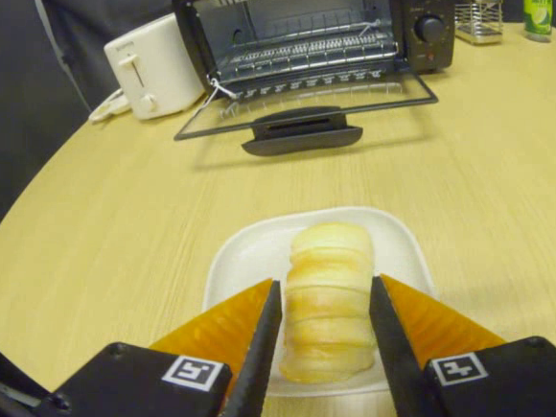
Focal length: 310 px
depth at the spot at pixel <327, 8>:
40.2 centimetres
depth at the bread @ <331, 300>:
13.3 centimetres
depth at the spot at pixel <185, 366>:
7.6 centimetres
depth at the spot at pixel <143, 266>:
23.0 centimetres
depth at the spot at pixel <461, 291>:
14.3 centimetres
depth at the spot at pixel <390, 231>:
18.7 centimetres
